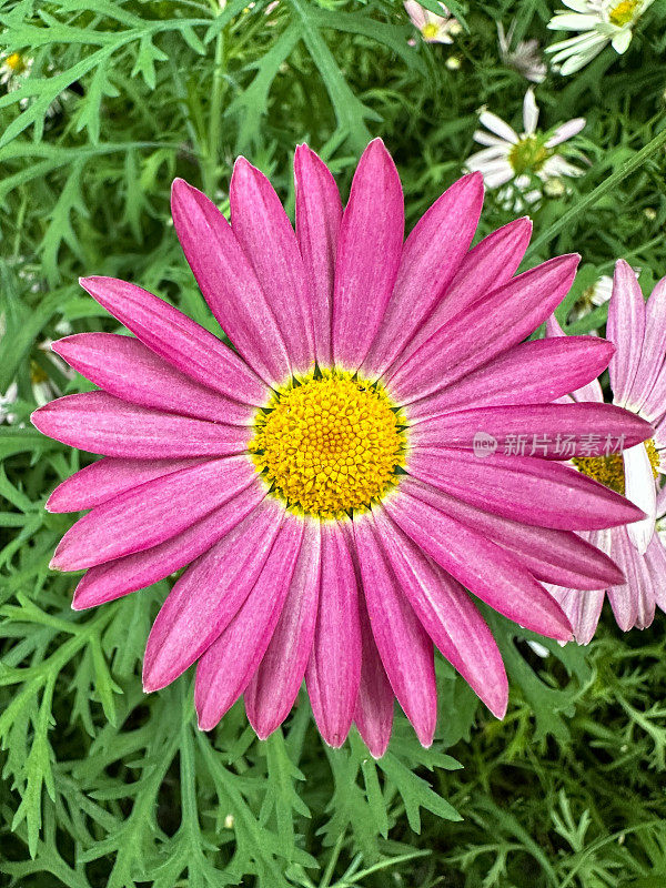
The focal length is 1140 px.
Seen from the camera, the disc floret at 330,444 lies at a depth of 13.2 cm.
The photo places the elongated pink petal at 536,427 at a depth of 11.6 cm.
The distance between the lens and the point at 191,429 is 12.7 cm.
